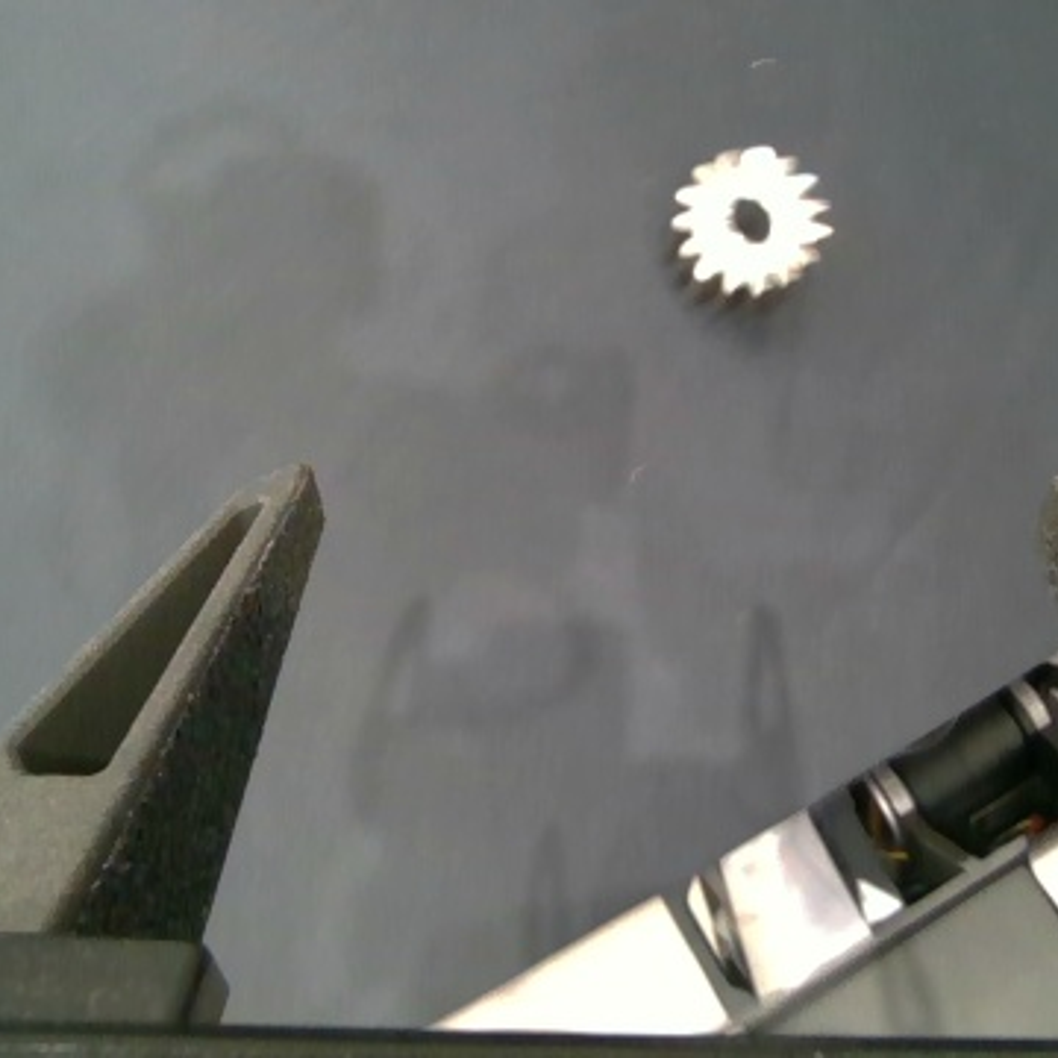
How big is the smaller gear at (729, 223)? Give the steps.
True size ≈ 4.2 cm
Edge pixels: (674, 230), (817, 214)
Size in the image = √((817 − 674)² + (230 − 214)²) = 144 px
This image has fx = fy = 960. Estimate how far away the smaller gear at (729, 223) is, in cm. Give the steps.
Distance = focal length × true size ÷ size in the image = 960 × 4.2 ÷ 144 = 28.0 cm
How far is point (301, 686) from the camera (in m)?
0.275
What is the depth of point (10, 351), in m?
0.273
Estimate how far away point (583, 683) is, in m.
0.284
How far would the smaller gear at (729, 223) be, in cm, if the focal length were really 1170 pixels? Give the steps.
Distance = focal length × true size ÷ size in the image = 1170 × 4.2 ÷ 144 = 34.1 cm
